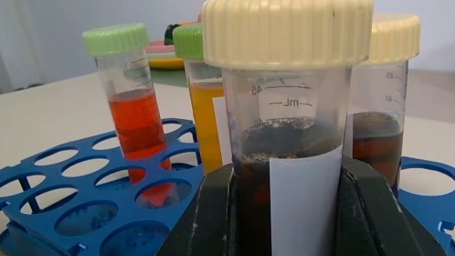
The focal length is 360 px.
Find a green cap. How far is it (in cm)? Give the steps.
Location: (126, 37)
Opposite edges: (85, 45), (147, 34)
Apparent size = sqrt((147 - 85)^2 + (45 - 34)^2) = 63 px
True size: about 3.4 cm
Depth = focal length * true size / apparent size = 360 * 3.4 / 63 = 19.4 cm
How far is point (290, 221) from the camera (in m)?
0.076
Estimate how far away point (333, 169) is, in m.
0.076
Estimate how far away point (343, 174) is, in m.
0.080
